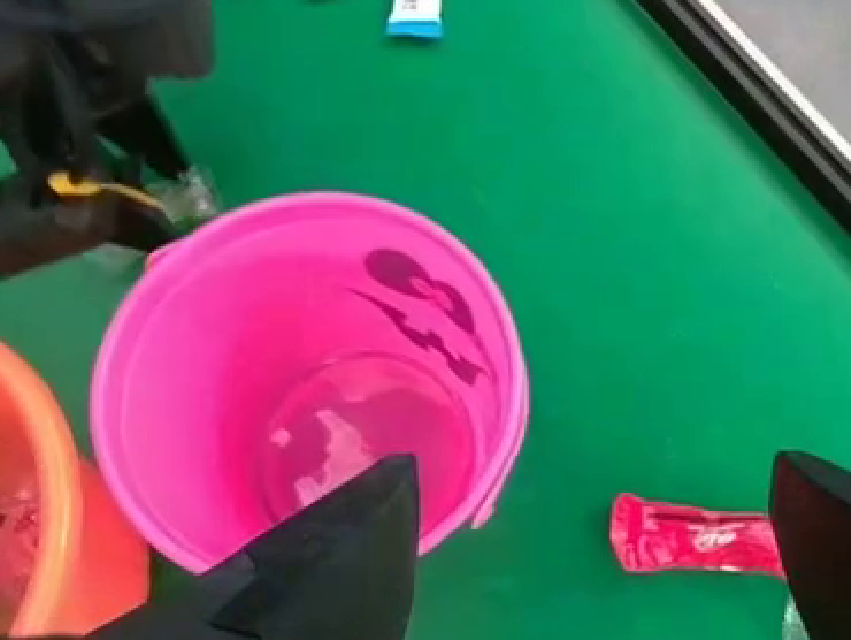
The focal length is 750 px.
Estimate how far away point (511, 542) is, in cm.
35.5
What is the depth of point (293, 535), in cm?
7.7
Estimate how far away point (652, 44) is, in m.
0.470
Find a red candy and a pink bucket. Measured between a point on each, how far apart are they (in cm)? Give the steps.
Red candy: at (670, 537), depth ≈ 34.2 cm
Pink bucket: at (311, 353), depth ≈ 36.5 cm
Difference in the image plane ≈ 19.1 cm
Depth difference = 36.5 - 34.2 = 2.3 cm
Total distance = √(difference in the image plane² + depth difference²) = √(19.1² + 2.3²) = 19.2 cm
